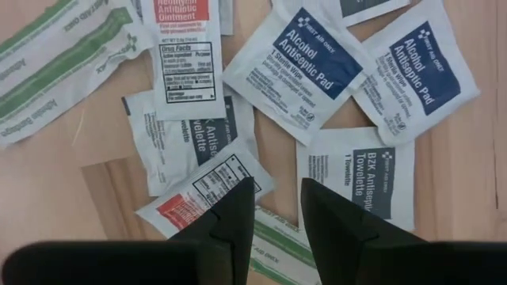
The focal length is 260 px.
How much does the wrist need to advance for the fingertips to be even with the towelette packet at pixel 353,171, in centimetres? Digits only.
1.3
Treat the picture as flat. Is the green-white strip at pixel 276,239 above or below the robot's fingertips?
below
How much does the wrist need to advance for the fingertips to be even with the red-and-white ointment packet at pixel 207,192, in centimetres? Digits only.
1.1
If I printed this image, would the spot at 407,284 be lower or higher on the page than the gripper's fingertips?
lower
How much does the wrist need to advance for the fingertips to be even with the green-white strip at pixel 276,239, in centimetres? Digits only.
0.8
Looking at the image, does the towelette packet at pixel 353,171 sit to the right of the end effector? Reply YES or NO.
YES
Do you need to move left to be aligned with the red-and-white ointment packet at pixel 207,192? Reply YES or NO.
YES
